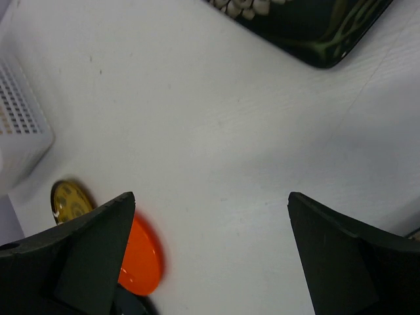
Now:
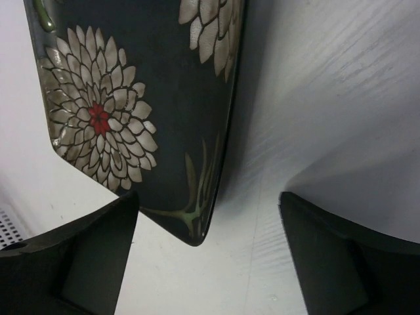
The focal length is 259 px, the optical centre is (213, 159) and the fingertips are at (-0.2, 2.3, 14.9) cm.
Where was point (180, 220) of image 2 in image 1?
[310, 49]
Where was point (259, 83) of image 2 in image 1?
out of view
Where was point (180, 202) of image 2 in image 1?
[315, 33]
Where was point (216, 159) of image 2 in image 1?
out of view
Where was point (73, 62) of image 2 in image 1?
out of view
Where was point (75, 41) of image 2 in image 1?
out of view
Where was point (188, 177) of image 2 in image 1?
[335, 9]
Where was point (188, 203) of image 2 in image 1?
[324, 34]
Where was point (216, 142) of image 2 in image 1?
out of view
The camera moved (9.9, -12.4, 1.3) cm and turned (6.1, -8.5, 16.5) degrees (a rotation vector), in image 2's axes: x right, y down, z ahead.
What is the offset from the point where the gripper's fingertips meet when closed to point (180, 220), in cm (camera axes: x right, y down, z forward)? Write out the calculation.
Match in image 1: (310, 49)
Lens distortion: small
With the camera's turn undone = (310, 49) rotated by (-6.1, 8.5, -16.5) degrees = (318, 46)
Parallax in y = 46 - 220 = -174 px
Pixels from centre = 46 - 159 = -113 px
Depth = (focal length · move down - pixels from centre · move ahead) / parallax = (259 · (-12.4) - (-113) · 1.3) / (-174) = (-3211.6 - (-146.9)) / (-174) = -3064.7 / (-174) = 17.6 cm
Right of the camera = (x - centre x) · depth / focal length = (180 - 213) · 17.6 / 259 = -2.2 cm
Down from the camera = (y - centre y) · depth / focal length = (220 - 159) · 17.6 / 259 = 4.1 cm
Offset = (right, down, depth) - fingertips = (-2.2, 4.1, 17.6) - (-0.2, 2.3, 14.9) = (-2.0, 1.8, 2.7) cm
Between the fingers? no
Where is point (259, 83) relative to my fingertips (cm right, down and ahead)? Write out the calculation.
Match in image 1: out of view, so can't triangulate
Estimated depth ≈ 13.7 cm
Right of the camera = (x - centre x) · depth / focal length = (259 - 213) · 13.7 / 259 = 2.4 cm
Down from the camera = (y - centre y) · depth / focal length = (83 - 159) · 13.7 / 259 = -4.0 cm
Offset = (right, down, depth) - fingertips = (2.4, -4.0, 13.7) - (-0.2, 2.3, 14.9) = (2.6, -6.3, -1.2) cm
Between the fingers? no
